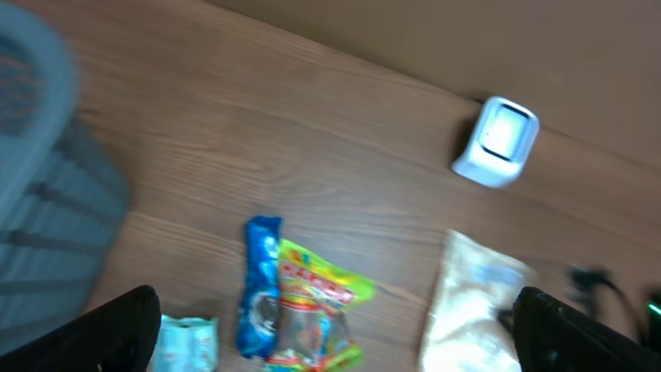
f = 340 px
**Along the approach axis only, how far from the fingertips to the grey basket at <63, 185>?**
17.7 cm

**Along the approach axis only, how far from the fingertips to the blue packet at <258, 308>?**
25.4 cm

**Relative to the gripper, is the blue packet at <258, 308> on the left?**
yes

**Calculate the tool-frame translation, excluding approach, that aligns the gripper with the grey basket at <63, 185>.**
left: 22.3 cm; down: 4.8 cm

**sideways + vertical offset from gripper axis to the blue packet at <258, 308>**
left: 9.7 cm; down: 26.4 cm

